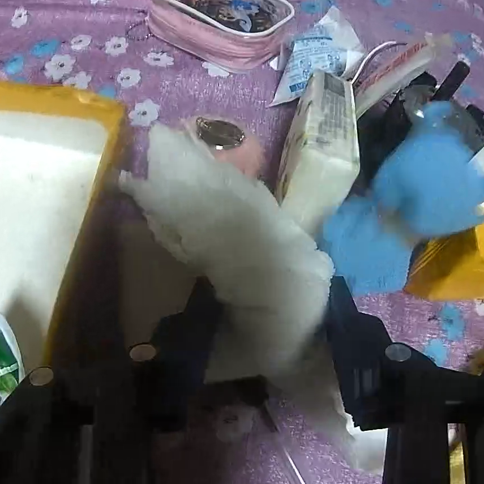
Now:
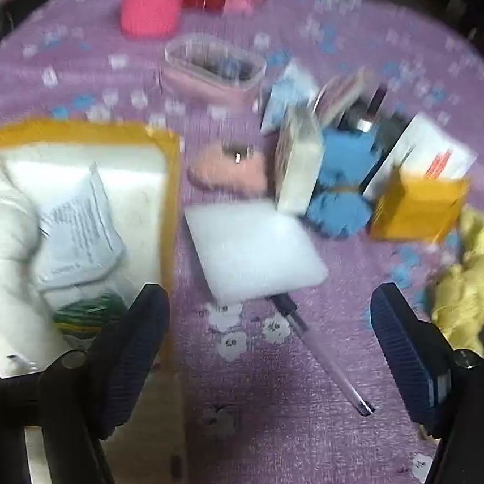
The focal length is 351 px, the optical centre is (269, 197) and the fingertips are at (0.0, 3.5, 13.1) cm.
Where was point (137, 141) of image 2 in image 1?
[71, 113]
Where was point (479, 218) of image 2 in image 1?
out of view
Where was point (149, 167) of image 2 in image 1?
[93, 147]
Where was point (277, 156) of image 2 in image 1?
[282, 148]
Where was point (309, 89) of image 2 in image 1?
[350, 50]
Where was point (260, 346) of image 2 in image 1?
[205, 442]
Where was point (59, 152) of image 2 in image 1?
out of view
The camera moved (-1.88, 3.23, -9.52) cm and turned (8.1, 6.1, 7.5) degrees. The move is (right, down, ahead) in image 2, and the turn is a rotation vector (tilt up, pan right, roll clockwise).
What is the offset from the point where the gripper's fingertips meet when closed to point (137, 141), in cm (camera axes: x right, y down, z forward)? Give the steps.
Match in image 1: (71, 113)
Lens distortion: too large to triangulate
Depth ≈ 23.1 cm
Right of the camera ≈ -9.2 cm
Down from the camera ≈ -3.9 cm
Offset = (right, down, depth) - fingertips = (-9.2, -3.9, 23.1) - (0.0, 3.5, 13.1) = (-9.2, -7.4, 10.0) cm
Between the fingers? no
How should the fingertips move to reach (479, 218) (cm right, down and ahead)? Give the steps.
Match in image 1: out of view, so can't triangulate
Depth ≈ 27.5 cm
Right of the camera ≈ 18.9 cm
Down from the camera ≈ 1.9 cm
Offset = (right, down, depth) - fingertips = (18.9, 1.9, 27.5) - (0.0, 3.5, 13.1) = (18.9, -1.6, 14.4) cm
Between the fingers? no
